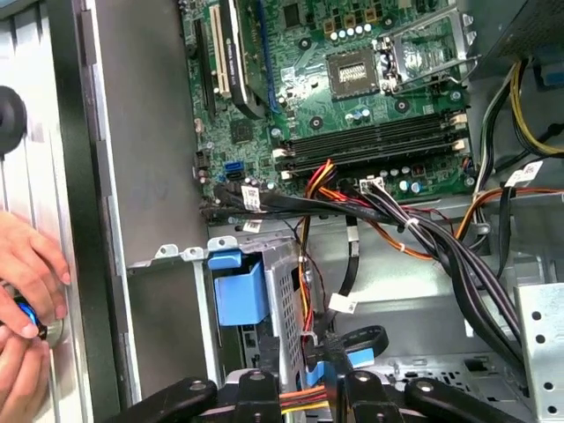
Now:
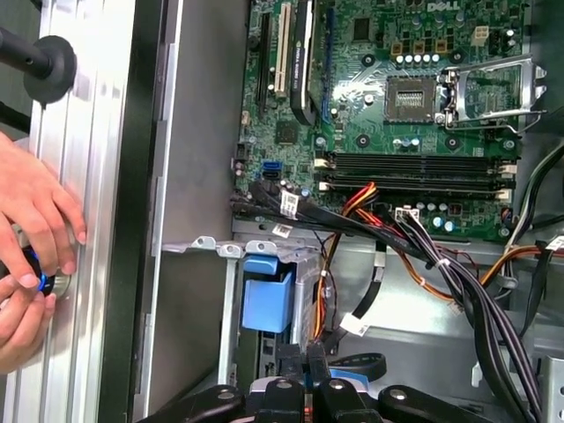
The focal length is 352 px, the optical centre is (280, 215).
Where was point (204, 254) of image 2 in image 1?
[184, 266]
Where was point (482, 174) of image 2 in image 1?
[436, 129]
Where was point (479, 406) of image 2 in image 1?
[484, 356]
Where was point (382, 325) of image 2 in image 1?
[371, 299]
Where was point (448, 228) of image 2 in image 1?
[416, 189]
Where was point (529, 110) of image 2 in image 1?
[465, 58]
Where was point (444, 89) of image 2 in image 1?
[383, 56]
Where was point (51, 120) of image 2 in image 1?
[12, 169]
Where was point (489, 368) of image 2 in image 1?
[472, 315]
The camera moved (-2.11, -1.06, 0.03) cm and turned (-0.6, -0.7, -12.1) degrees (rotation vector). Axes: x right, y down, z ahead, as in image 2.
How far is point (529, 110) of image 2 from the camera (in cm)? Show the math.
Same point in image 1: (465, 58)
Lens distortion: small
Corrected for the turn = (465, 58) rotated by (0.6, 0.7, 12.1) degrees = (501, 96)
Parallax in x = 501 - 529 = -28 px
Pixels from centre = 501 - 280 = 221 px
Depth = (focal length * move right - pixels from centre * move ahead) / parallax = (352 * (-2.11) - 221 * 0.03) / (-28) = (-742.72 - 6.63) / (-28) = -749.35 / (-28) = 26.8 cm
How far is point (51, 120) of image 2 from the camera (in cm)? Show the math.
Same point in image 1: (12, 169)
Lens distortion: small
Corrected for the turn = (12, 169) rotated by (0.6, 0.7, 12.1) degrees = (34, 111)
Parallax in x = 34 - 51 = -17 px
Pixels from centre = 34 - 280 = -246 px
Depth = (focal length * move right - pixels from centre * move ahead) / parallax = (352 * (-2.11) - (-246) * 0.03) / (-17) = (-742.72 - (-7.38)) / (-17) = -735.34 / (-17) = 43.3 cm
